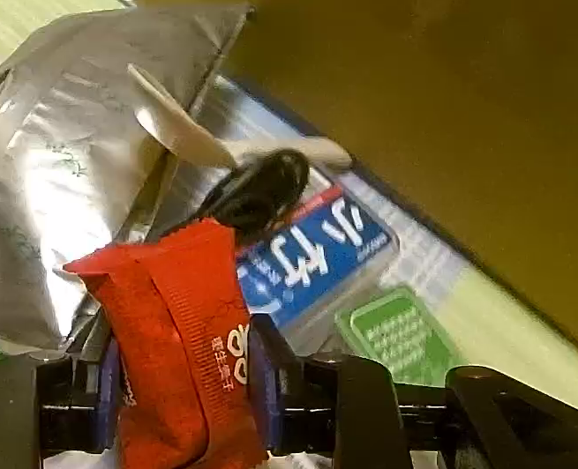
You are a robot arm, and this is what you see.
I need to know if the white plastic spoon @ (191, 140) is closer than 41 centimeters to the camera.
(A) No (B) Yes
(B) Yes
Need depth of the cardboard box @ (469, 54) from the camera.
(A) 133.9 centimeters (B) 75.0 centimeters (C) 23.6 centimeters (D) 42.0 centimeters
(C) 23.6 centimeters
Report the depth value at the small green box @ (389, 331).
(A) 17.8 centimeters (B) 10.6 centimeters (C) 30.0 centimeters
(A) 17.8 centimeters
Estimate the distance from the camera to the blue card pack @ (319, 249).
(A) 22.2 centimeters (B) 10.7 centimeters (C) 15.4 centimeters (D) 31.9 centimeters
(A) 22.2 centimeters
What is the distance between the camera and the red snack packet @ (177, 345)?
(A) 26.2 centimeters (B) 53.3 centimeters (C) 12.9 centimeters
(C) 12.9 centimeters
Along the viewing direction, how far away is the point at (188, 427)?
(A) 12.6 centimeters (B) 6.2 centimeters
(A) 12.6 centimeters
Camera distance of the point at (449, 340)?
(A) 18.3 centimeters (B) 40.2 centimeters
(A) 18.3 centimeters
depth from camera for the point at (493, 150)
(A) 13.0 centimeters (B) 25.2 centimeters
(B) 25.2 centimeters
